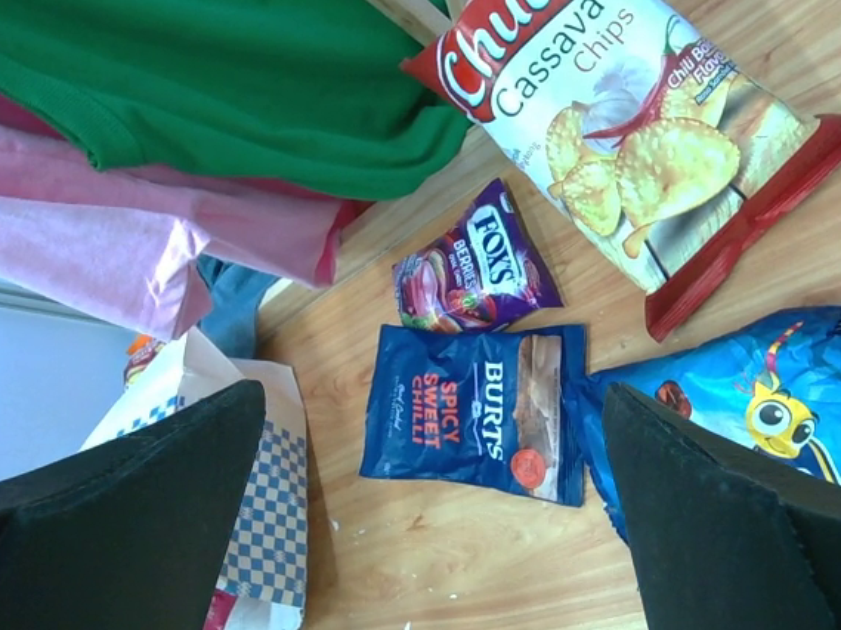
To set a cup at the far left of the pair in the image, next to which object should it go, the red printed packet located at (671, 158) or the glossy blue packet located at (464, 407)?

The glossy blue packet.

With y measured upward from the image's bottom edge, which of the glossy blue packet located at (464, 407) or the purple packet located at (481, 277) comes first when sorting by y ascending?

The glossy blue packet.

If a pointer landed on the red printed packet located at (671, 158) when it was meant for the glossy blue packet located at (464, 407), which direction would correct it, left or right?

Left.

